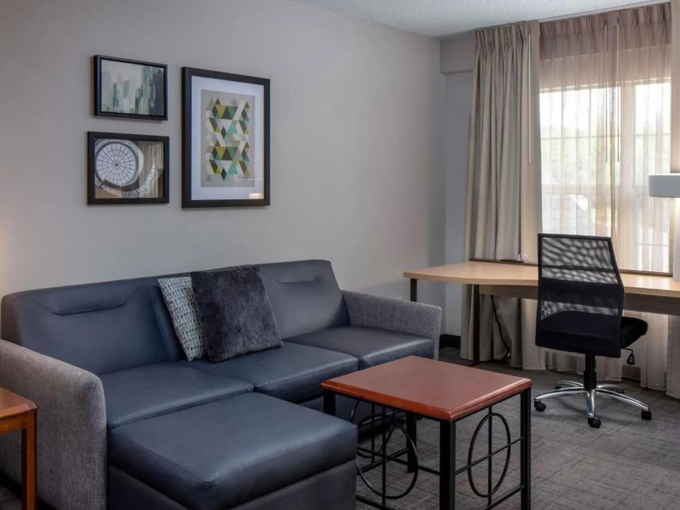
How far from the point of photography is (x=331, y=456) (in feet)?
8.01

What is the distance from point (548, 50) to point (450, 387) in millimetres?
3167

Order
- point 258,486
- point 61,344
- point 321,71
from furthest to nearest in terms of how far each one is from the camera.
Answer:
point 321,71
point 61,344
point 258,486

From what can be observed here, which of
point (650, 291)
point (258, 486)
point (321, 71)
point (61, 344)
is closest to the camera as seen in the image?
point (258, 486)

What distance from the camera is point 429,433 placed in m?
3.72

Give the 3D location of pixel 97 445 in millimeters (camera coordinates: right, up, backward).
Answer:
(-836, -658, -2470)

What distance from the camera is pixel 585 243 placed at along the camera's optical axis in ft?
12.8

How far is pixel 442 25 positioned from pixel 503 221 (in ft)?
4.68

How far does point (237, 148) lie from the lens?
13.4ft

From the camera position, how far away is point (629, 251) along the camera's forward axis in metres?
4.64

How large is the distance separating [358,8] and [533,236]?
6.37 feet

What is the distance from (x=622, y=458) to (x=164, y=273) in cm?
246

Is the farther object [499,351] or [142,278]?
[499,351]

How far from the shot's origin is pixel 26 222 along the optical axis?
10.6ft

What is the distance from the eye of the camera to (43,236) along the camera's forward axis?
3283mm

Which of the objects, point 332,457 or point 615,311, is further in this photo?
point 615,311

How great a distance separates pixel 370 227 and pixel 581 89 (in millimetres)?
1681

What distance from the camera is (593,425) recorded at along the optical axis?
3.85 metres

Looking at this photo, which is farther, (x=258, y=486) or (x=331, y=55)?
(x=331, y=55)

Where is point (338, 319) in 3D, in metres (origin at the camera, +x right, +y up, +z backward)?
(-0.01, -0.38, -4.29)

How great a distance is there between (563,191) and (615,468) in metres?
2.20

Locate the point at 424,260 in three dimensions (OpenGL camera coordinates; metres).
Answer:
(0.64, -0.05, -5.47)

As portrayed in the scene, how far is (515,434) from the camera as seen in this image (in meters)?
3.75
